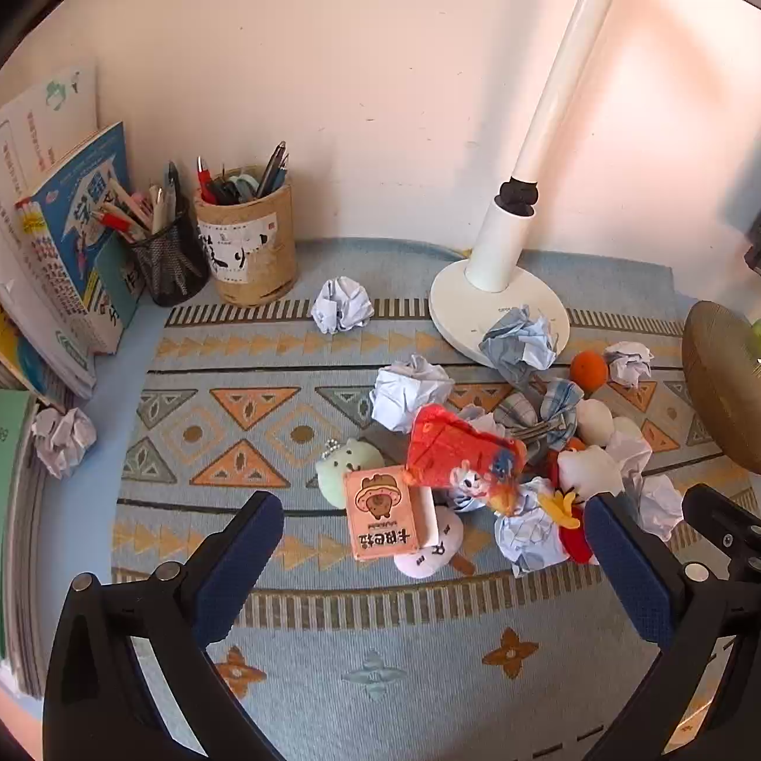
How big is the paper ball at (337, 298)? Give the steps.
Physical span: about 5.2 cm
Edge pixels: (331, 278), (348, 331)
Span in the image = sqrt((348 - 331)^2 + (331 - 278)^2) = 56 px
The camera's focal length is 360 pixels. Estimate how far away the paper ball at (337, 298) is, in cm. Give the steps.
Distance from the camera = focal length * physical span / span in the image = 360 * 5.2 / 56 = 33.4 cm
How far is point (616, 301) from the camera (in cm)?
45.0
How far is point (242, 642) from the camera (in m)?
0.18
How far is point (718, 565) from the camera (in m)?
0.27
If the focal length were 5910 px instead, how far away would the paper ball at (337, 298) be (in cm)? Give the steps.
Distance from the camera = focal length * physical span / span in the image = 5910 * 5.2 / 56 = 548.8 cm
